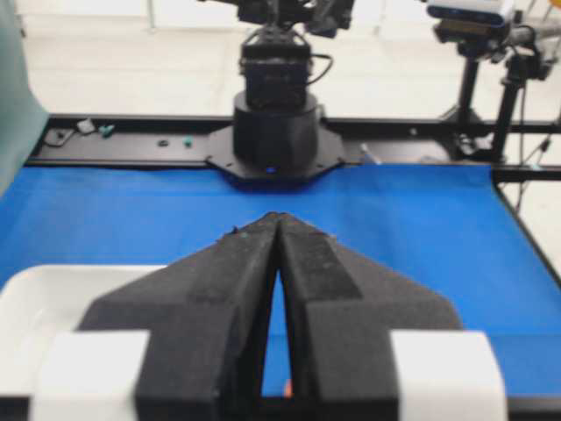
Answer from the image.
Prompt: Check which of pixel [519, 259] and pixel [142, 252] is farther from the camera.
Response: Pixel [519, 259].

Prompt: Guess how far pixel [404, 131] is from the lens. In millimeters, please.
Response: Approximately 878 mm.

Prompt: Distance of pixel [181, 217] from the lens in millimeters?
Response: Approximately 667 mm.

Prompt: hey which is further back, pixel [420, 224] or pixel [464, 281]
Response: Pixel [420, 224].

Prompt: Tell me how far into the scene pixel [535, 300] sits, measured from the camera. In millimeters, please.
Response: Approximately 92 mm.

Prompt: Judging from the image, how far is pixel [535, 300] from pixel [142, 252] in millimeters?
Response: Approximately 83 mm.

